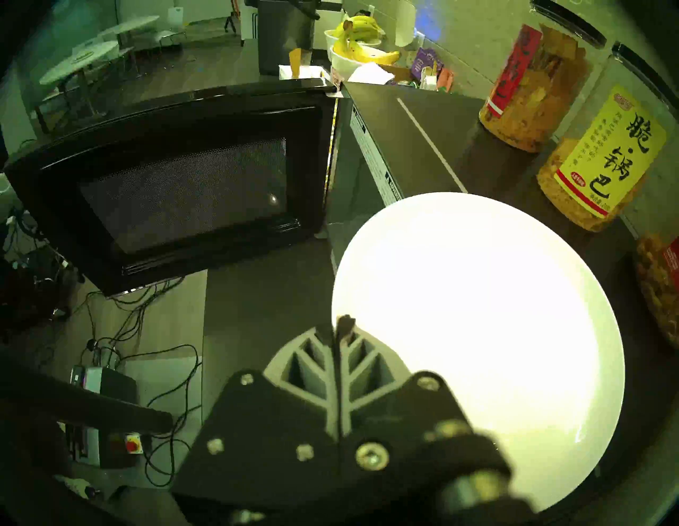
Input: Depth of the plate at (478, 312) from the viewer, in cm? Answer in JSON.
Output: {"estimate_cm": 17.8}
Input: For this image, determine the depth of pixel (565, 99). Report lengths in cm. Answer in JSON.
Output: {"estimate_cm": 22.3}
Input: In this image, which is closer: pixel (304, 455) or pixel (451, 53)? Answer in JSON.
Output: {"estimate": "pixel (304, 455)"}
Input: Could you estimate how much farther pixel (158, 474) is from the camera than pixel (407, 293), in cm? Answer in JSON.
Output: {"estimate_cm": 60.4}
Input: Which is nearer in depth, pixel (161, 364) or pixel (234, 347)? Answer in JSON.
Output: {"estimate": "pixel (234, 347)"}
